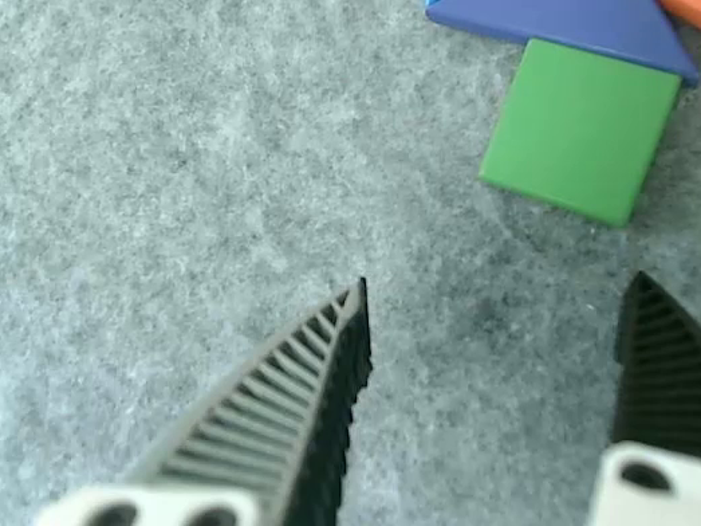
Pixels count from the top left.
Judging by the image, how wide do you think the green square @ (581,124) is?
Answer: Approx. 30 mm.
